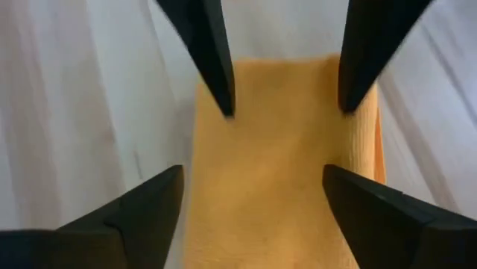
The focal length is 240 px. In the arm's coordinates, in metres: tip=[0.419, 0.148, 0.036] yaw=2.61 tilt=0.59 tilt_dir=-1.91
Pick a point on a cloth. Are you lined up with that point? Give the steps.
Cloth: pixel (262, 225)
Going straight down, the gripper lands at: (261, 174)
Error right in the image ≈ 0.001 m
Error up in the image ≈ -0.024 m
Image right, in the arm's axes = (cos(yaw), sin(yaw)) = (cos(2.61), sin(2.61)) = (-0.862, 0.507)
Image up, in the arm's axes = (-sin(yaw), cos(yaw)) = (-0.507, -0.862)
Move = error right × image right + error up × image up = 0.001 × (-0.862, 0.507) + (-0.024) × (-0.507, -0.862) = (0.011, 0.021) m
Goal = tip + move = (0.419, 0.148) + (0.011, 0.021) = (0.430, 0.169) m
Length of the move = √(0.011² + 0.021²) = 0.024 m
Lined up (within 0.02 m)? 0.024 ≥ 0.02, so no
